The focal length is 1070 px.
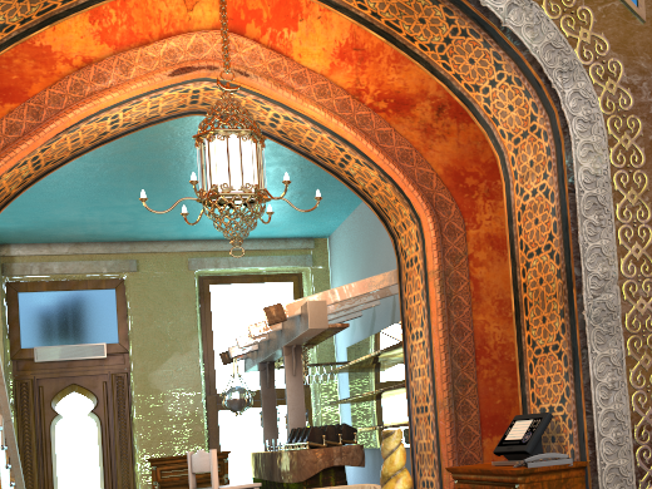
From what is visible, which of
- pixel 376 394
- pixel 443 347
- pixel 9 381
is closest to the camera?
pixel 443 347

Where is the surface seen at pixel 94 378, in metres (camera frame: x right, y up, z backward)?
(-3.22, -1.97, -16.75)

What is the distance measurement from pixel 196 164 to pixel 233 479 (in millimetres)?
5922

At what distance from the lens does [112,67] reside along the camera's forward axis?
927 centimetres

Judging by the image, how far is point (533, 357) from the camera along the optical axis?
7009 millimetres

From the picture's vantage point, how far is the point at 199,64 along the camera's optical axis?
30.7ft

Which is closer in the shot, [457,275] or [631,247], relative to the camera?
[631,247]

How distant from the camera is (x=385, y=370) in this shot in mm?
13601

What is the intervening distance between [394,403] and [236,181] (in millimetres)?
5698

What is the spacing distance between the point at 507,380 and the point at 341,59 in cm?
313

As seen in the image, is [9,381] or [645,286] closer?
[645,286]

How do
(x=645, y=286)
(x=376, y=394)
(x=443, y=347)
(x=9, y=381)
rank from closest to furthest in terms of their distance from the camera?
(x=645, y=286) → (x=443, y=347) → (x=376, y=394) → (x=9, y=381)

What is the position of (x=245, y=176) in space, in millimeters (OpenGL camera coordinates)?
(-562, 479, -8240)

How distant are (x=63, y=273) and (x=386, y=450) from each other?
14.7m

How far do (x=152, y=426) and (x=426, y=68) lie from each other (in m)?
10.2

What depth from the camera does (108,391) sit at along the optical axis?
16.7 m

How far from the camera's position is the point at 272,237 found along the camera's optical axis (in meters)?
17.2

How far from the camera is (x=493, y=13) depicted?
6.51 meters

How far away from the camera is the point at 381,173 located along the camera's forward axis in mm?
9765

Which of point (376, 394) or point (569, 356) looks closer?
point (569, 356)

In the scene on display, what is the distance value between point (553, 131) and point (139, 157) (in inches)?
257

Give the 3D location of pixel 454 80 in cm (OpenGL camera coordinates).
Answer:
(84, 111, -742)

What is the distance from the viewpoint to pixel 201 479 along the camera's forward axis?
15.9 meters
